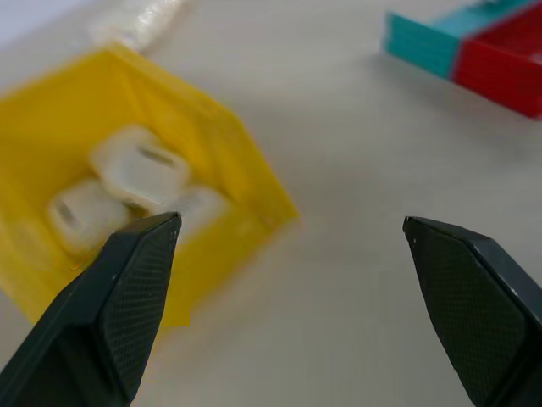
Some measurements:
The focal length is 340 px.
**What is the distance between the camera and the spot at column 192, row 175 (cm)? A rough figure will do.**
Approx. 24 cm.

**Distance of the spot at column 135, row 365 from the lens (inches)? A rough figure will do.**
Approx. 3 in.

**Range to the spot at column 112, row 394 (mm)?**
Approx. 64 mm.

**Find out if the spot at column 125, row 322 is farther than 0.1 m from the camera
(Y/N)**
N.

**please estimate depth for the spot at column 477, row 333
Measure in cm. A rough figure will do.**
Approx. 7 cm.

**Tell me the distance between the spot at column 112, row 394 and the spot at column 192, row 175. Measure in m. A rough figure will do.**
Approx. 0.19 m.

